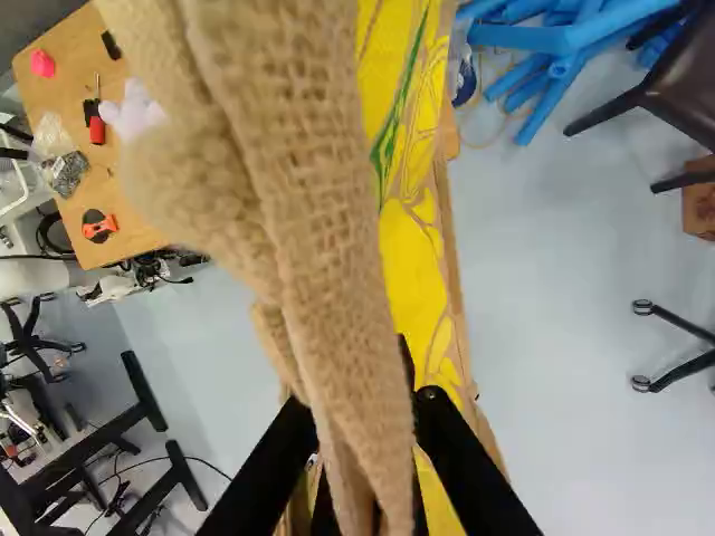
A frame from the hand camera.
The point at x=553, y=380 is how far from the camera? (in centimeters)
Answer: From the lens, the point at x=553, y=380 is about 132.6 cm away.
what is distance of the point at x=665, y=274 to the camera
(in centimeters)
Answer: The camera is separated from the point at x=665, y=274 by 115.1 cm.
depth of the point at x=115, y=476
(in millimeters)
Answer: The point at x=115, y=476 is at a depth of 1984 mm.
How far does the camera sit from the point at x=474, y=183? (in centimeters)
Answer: From where the picture was taken, the point at x=474, y=183 is about 119.9 cm away.
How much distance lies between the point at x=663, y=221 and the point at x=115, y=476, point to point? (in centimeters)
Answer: The vector from the point at x=663, y=221 to the point at x=115, y=476 has a length of 381.2 cm.
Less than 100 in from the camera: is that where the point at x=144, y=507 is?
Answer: yes
